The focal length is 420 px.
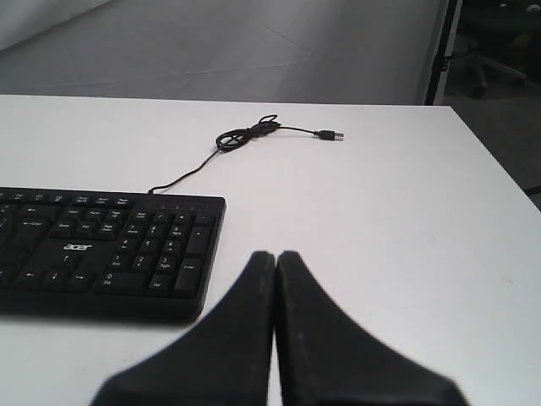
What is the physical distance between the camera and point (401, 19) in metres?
0.979

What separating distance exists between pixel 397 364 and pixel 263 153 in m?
0.453

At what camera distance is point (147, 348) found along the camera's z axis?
0.939 ft

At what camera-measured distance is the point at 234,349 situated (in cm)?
6.6

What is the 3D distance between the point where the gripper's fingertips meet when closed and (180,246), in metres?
0.225

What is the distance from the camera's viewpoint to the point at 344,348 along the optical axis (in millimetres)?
67

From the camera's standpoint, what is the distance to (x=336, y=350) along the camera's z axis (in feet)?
0.217

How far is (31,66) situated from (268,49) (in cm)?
56.6

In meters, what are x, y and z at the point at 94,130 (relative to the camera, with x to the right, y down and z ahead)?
(-0.229, -0.072, 0.548)

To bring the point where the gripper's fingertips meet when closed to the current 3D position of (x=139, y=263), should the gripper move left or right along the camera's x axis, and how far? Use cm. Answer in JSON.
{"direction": "left", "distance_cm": 9.9}

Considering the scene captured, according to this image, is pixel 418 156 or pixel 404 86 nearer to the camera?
pixel 418 156

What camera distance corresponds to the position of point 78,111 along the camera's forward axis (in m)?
0.596

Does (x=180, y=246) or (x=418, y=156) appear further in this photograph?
(x=418, y=156)

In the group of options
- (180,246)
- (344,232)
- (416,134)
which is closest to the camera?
(180,246)

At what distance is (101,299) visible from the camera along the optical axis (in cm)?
29.2

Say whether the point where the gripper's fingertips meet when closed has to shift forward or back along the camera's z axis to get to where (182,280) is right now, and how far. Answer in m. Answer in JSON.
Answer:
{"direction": "forward", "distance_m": 0.185}

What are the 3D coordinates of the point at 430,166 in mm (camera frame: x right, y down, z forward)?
(190, -23, 494)

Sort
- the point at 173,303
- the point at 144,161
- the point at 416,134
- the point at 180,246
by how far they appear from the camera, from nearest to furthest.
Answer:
the point at 173,303 < the point at 180,246 < the point at 144,161 < the point at 416,134

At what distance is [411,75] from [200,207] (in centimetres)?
84.8

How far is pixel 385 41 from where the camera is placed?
100.4 centimetres

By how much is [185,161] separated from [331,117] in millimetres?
230

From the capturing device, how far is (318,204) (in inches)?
16.75

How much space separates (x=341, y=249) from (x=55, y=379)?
0.235 meters

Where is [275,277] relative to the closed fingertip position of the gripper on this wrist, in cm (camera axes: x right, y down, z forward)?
(0.0, -1.2, -2.2)

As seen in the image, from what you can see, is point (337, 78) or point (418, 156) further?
point (337, 78)

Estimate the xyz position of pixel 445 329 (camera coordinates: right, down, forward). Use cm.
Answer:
(12.7, 10.4, 30.5)

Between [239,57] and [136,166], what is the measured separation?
612mm
